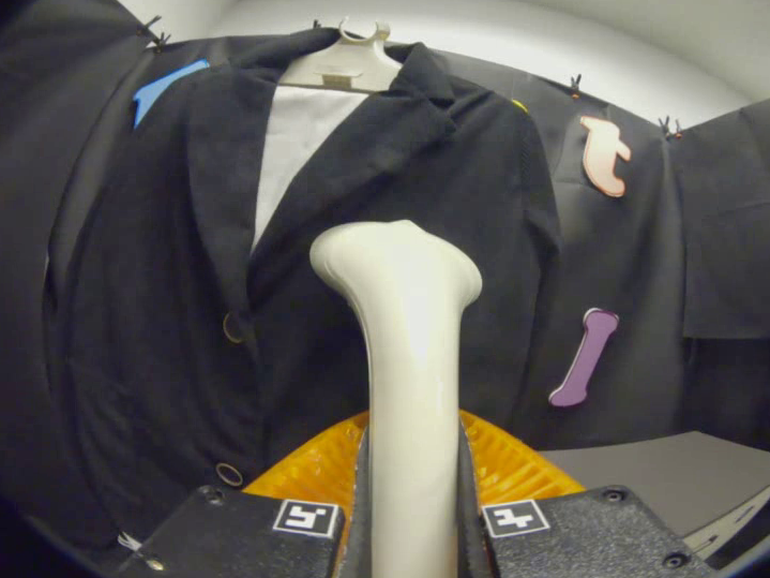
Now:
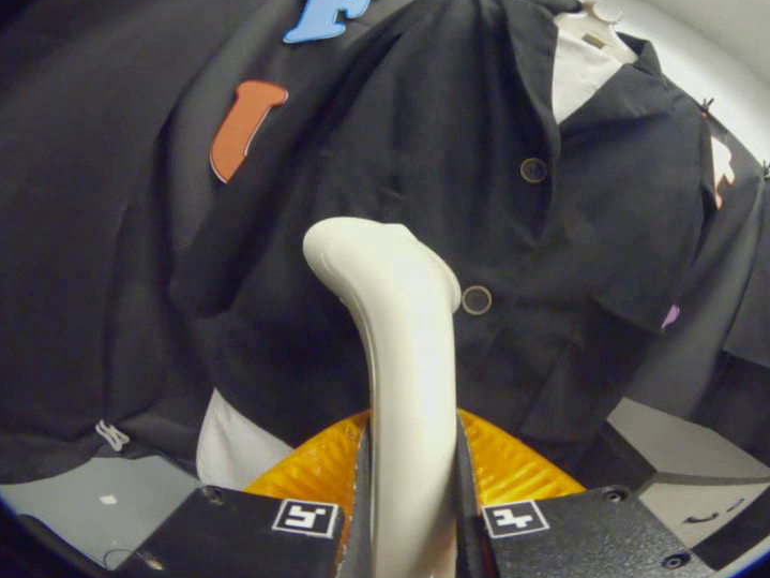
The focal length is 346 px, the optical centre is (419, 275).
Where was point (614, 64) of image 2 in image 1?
[354, 103]
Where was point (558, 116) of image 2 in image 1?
[256, 226]
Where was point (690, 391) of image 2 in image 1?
[663, 395]
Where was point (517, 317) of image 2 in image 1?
hidden
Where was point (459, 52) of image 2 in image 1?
[148, 185]
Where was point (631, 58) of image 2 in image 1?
[390, 81]
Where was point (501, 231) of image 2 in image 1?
[213, 406]
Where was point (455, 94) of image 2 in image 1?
[141, 250]
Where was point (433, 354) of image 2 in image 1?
moved
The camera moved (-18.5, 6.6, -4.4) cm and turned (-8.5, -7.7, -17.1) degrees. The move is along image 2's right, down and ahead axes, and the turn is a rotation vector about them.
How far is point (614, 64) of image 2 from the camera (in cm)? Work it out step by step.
Match in image 1: (354, 103)
Lens distortion: too large to triangulate
Depth by eye ≈ 26.7 cm
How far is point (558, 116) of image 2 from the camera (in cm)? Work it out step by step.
Match in image 1: (256, 226)
Lens distortion: too large to triangulate
Depth by eye ≈ 25.9 cm
